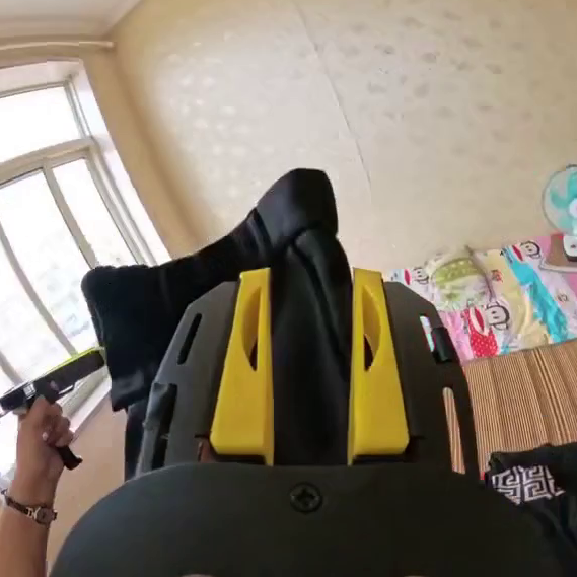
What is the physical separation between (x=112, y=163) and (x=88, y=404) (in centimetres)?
157.4

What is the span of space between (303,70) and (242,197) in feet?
2.929

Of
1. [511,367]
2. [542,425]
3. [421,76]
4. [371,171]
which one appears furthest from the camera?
[371,171]

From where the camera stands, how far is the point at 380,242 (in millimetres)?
1676

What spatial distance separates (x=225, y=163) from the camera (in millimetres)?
1748

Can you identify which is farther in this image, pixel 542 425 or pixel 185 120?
pixel 185 120

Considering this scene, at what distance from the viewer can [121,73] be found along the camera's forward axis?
5.150 feet

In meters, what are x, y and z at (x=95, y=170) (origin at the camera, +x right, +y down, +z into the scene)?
(-1.400, -0.827, 1.676)

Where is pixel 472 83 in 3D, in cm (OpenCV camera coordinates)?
(91.2, -102.9, 101.0)

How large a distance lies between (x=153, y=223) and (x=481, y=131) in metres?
2.109

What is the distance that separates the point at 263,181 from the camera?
1731mm

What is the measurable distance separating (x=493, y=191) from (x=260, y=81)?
4.843 ft

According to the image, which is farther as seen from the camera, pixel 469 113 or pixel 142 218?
pixel 142 218

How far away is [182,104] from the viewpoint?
1.605 metres

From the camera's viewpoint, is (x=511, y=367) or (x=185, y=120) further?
(x=185, y=120)

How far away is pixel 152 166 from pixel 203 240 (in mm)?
690

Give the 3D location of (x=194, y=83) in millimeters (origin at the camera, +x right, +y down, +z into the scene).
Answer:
(-631, -1313, 1500)

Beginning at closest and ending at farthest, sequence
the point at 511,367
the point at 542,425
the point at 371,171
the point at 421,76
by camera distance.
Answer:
the point at 542,425 < the point at 511,367 < the point at 421,76 < the point at 371,171

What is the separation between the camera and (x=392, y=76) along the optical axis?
45.11 inches

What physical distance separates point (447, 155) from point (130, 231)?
2.103 metres

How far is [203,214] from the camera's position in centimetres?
201.8

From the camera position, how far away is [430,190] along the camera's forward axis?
1.403 m

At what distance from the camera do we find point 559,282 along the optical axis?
0.976 metres
